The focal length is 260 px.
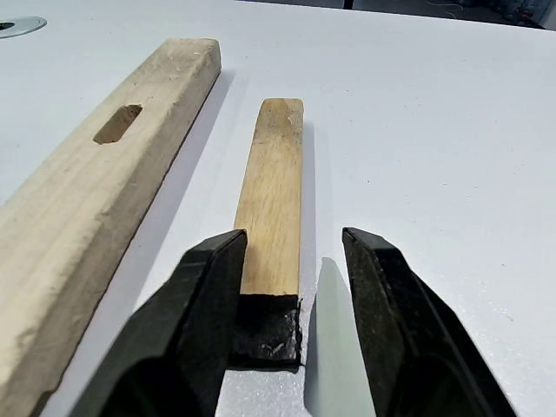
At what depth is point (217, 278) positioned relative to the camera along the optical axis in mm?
72

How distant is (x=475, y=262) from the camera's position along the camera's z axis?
0.129 metres

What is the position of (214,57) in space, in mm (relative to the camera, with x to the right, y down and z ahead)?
(-61, -134, 217)

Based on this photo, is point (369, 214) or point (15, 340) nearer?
point (15, 340)

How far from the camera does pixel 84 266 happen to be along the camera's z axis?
0.098 m

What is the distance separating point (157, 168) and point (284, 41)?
0.224 metres

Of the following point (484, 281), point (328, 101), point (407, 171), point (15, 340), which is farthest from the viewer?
point (328, 101)

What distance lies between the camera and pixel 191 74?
18.3 cm

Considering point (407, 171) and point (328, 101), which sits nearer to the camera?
point (407, 171)

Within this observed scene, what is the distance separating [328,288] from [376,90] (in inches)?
7.41

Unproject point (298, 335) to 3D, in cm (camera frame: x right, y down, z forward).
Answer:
(0.3, 3.9, 9.0)

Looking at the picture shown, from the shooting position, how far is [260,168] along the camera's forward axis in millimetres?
135

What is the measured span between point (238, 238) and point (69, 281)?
63 millimetres

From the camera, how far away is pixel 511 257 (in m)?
0.132

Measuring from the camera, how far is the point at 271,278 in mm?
97

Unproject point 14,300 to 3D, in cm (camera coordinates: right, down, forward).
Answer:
(-8.9, 2.6, 8.5)

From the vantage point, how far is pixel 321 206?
14.8 centimetres

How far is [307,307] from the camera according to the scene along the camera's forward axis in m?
0.112

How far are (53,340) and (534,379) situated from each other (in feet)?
0.578

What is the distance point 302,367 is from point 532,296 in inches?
4.36

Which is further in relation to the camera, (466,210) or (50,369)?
(466,210)

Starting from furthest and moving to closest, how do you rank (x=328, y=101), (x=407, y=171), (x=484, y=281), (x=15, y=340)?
(x=328, y=101)
(x=407, y=171)
(x=484, y=281)
(x=15, y=340)

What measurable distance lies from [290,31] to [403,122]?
191 millimetres
